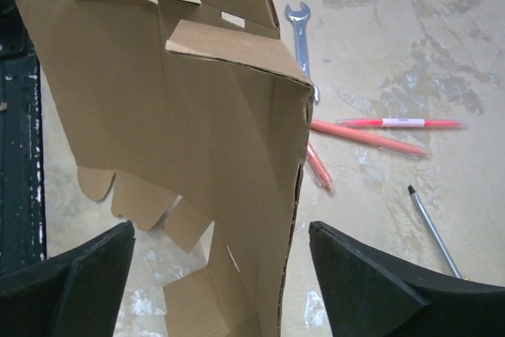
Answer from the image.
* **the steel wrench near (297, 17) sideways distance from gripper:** right 10.3 cm
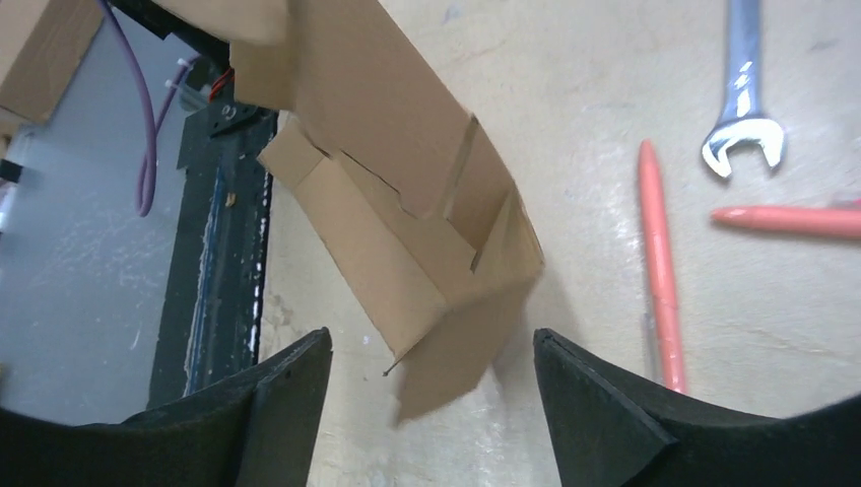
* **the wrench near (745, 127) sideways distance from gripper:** right 15.2 cm
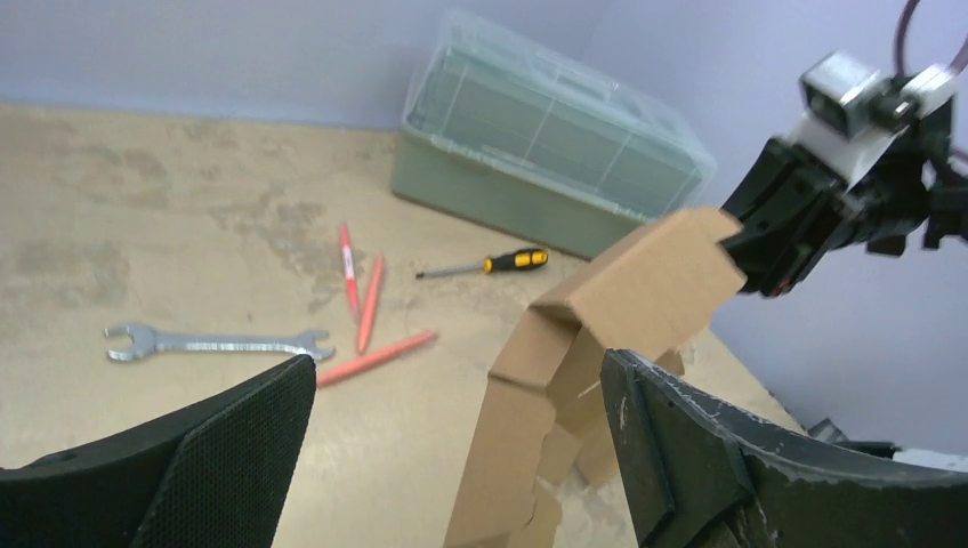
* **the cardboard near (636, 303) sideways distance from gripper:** right 8.0 cm
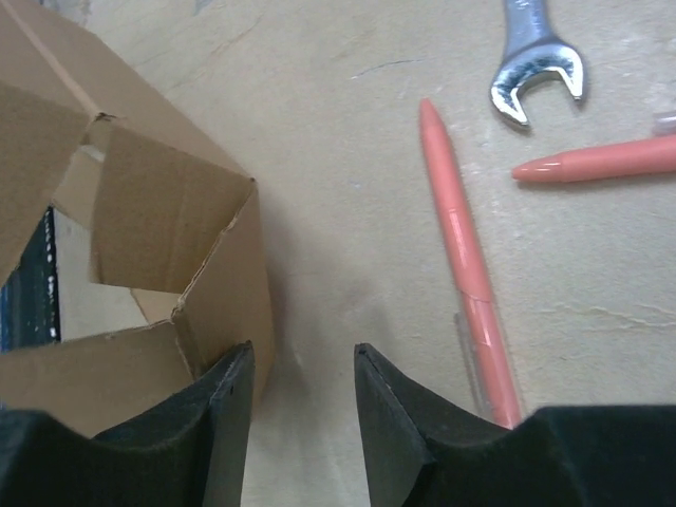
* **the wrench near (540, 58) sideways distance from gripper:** right 9.0 cm
